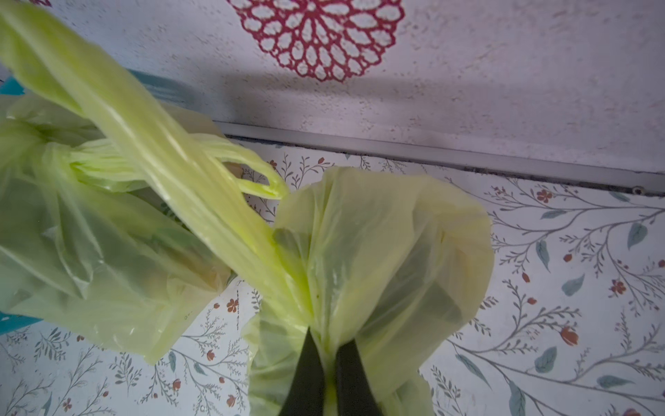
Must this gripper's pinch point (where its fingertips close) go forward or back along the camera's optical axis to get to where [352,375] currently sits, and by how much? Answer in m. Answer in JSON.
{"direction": "back", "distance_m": 0.029}

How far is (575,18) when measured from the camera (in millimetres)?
187

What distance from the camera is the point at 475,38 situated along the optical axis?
0.218 metres

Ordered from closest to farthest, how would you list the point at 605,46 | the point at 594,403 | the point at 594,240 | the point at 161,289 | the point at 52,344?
the point at 161,289
the point at 605,46
the point at 594,403
the point at 594,240
the point at 52,344

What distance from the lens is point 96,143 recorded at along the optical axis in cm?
14.0

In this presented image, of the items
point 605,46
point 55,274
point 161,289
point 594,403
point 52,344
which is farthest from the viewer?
point 52,344

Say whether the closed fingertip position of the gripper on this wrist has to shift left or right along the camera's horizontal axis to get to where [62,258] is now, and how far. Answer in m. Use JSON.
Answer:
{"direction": "left", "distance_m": 0.157}

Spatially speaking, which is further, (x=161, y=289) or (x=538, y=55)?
(x=538, y=55)

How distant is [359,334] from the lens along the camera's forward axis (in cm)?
8.8

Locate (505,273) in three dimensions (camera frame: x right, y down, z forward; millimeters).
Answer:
(207, 77, 274)

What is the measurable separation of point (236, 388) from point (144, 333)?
134 millimetres

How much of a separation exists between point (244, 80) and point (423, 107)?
0.251 m

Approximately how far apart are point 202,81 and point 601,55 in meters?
0.465

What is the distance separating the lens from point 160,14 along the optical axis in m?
0.266

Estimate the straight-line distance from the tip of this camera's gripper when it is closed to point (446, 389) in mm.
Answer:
244

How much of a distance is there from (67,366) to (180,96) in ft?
1.357

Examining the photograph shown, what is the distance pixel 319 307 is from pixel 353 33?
25.0 cm

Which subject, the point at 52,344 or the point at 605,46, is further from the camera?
the point at 52,344

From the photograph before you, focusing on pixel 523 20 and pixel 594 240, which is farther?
pixel 594 240

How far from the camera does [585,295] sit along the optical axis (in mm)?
255

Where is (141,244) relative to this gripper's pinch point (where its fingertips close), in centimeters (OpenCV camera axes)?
(-13.3, -2.4, 6.8)

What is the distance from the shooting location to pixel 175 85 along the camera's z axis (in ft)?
1.246

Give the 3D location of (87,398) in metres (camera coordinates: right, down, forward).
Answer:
(-0.328, 0.245, 0.314)

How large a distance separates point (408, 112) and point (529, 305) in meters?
0.258

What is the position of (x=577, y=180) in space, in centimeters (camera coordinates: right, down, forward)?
(31.7, -2.7, 29.6)

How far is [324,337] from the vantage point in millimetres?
79

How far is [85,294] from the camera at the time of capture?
143mm
